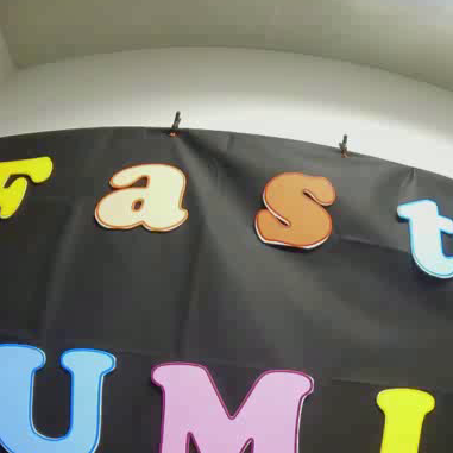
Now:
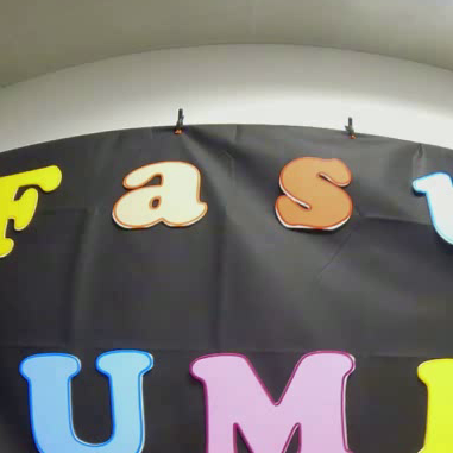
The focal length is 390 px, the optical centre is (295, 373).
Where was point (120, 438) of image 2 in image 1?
[76, 434]
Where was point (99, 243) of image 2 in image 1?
[78, 239]
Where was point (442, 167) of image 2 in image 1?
[431, 193]
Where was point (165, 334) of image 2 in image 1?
[131, 337]
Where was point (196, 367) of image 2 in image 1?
[157, 374]
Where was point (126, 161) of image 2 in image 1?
[117, 159]
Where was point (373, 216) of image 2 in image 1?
[352, 239]
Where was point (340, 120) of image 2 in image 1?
[335, 137]
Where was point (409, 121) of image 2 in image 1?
[404, 143]
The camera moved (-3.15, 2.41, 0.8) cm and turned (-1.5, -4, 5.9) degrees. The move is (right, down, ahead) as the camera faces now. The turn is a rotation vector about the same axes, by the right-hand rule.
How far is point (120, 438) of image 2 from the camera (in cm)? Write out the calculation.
Same point in image 1: (76, 434)
Lens distortion: too large to triangulate
Depth ~ 81.9 cm
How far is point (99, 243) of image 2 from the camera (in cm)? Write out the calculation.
Same point in image 1: (78, 239)
Lens distortion: too large to triangulate
Depth ~ 85.0 cm
